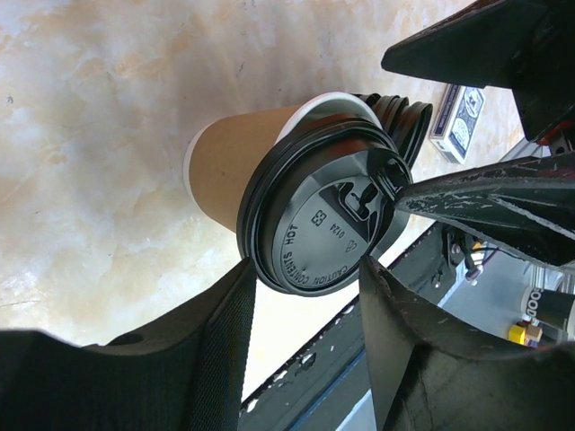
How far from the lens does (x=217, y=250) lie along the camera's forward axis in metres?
0.256

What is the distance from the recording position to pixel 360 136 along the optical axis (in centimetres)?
16.2

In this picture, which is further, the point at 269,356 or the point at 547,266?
the point at 269,356

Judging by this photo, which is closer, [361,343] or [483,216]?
[483,216]

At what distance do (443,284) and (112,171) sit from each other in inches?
17.46

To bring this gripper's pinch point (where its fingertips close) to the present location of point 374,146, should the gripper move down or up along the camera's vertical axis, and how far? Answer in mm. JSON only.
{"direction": "up", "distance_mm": 48}

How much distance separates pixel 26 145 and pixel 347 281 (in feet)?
0.524

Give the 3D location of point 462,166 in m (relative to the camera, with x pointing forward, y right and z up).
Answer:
(0.491, 0.227, 0.064)

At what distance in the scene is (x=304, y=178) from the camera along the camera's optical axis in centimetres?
14.8

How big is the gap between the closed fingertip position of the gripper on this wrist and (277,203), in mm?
27

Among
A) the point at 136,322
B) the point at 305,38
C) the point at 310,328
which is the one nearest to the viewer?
the point at 136,322

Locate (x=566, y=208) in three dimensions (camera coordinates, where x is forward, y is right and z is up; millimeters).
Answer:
(148, 111, 3)

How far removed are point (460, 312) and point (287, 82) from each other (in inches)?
18.65

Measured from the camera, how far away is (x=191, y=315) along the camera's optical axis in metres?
0.091

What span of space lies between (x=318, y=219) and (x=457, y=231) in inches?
15.67

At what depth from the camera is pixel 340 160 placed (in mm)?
151

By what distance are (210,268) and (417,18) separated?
0.983ft

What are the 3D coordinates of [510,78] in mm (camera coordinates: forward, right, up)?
(203, 121, 74)

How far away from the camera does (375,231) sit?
0.186 meters

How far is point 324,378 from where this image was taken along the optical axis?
367 mm

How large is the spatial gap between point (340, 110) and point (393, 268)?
277mm

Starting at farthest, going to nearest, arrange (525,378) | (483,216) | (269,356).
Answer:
(269,356) → (483,216) → (525,378)

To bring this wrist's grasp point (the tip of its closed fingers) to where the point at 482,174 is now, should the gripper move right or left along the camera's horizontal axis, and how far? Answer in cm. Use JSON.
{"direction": "right", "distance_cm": 6.5}

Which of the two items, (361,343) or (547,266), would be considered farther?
(361,343)

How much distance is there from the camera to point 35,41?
17.0 cm

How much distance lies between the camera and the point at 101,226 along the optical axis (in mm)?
203

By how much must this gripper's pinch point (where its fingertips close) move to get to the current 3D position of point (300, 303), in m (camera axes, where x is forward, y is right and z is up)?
(0.177, 0.003, -0.055)
